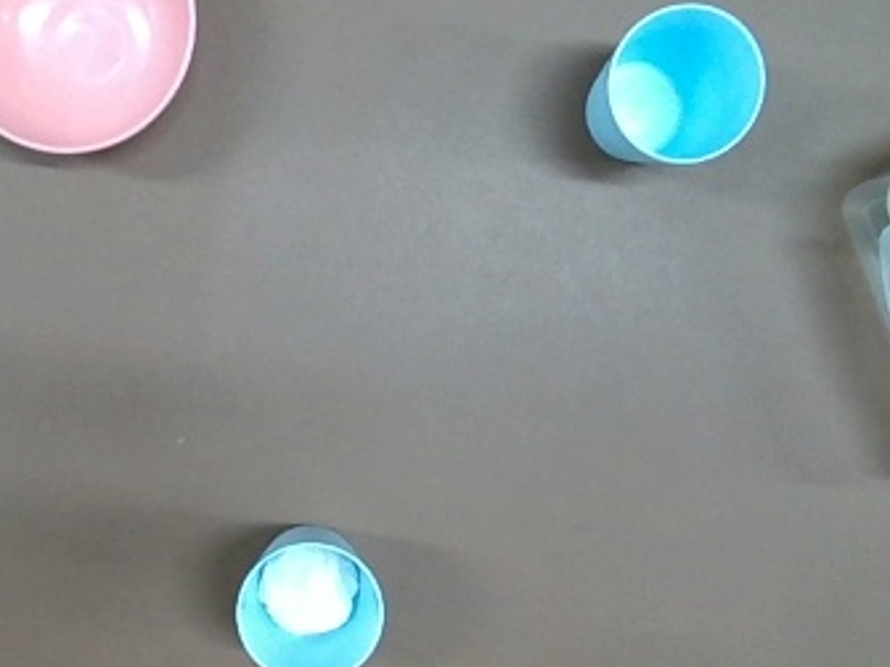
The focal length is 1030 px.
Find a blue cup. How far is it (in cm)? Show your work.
Position in the image: (682, 88)
Edge pixels: (675, 6), (675, 162)
Apparent size = 162 - 6 = 156 px
Physical size ≈ 7.9 cm
Depth = focal length × physical size / apparent size = 1030 × 7.9 / 156 = 52.2 cm
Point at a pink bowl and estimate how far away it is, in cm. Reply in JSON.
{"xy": [64, 17], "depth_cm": 55.2}
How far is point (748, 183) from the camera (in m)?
0.571
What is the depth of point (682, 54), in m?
0.542
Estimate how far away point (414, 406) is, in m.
0.593
